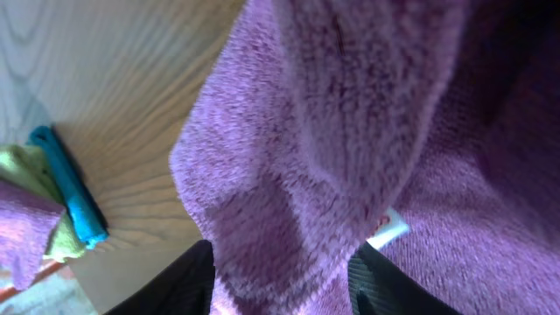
Is the purple cloth @ (378, 103) to the right or left of the gripper in the image? Answer: right
If the robot picked up the green cloth @ (24, 165), would it need to carry it left or right to reach the purple cloth @ (378, 103)? Answer: right
Would getting the purple cloth @ (378, 103) to the green cloth @ (24, 165) involve moving it closer to the camera or farther from the camera? Answer: farther
quick one: in the image, would the green cloth @ (24, 165) go down or up to get to the purple cloth @ (378, 103)? Answer: up
